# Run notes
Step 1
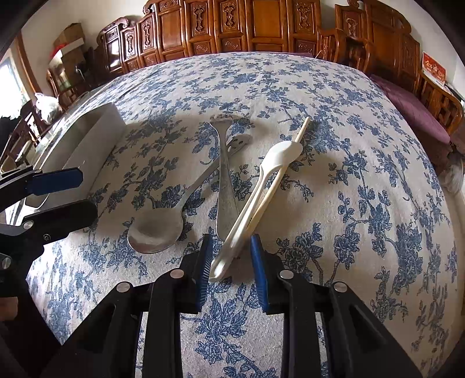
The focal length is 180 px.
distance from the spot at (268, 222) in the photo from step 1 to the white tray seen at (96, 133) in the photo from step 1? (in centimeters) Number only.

25.2

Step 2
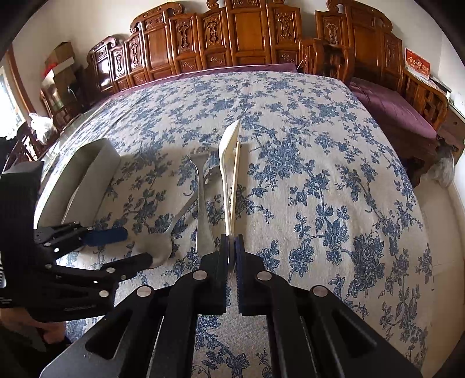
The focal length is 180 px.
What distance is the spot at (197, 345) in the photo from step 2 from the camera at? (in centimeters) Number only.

12.0

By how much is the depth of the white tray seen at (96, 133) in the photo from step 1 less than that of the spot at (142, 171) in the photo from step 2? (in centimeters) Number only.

7.7

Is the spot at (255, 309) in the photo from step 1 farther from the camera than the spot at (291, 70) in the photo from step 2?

no

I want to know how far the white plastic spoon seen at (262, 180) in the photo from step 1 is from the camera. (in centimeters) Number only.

15.3

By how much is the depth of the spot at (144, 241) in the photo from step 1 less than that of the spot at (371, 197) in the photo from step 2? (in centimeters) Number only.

4.7

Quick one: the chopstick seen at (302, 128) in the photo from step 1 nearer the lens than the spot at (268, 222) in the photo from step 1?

no

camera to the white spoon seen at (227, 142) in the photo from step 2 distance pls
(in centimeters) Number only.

18.3

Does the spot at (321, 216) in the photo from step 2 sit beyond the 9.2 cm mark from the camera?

yes

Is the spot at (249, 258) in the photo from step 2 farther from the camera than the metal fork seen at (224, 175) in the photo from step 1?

no

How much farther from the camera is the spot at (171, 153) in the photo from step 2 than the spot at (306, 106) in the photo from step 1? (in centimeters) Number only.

5.4

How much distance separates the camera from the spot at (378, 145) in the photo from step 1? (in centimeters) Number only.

17.2

